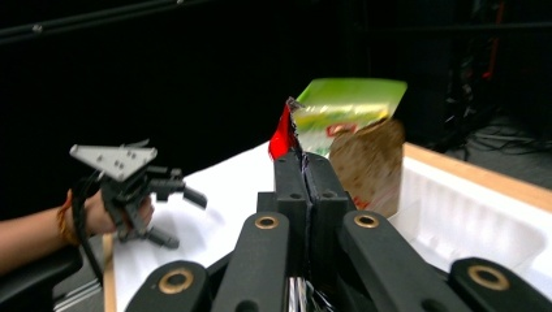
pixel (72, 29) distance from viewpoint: 95.3 cm
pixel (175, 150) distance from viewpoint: 129.3 cm
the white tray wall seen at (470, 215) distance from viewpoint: 28.2 cm
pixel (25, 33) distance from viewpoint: 90.2 cm
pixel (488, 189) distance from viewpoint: 42.9 cm
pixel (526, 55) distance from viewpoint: 144.2 cm
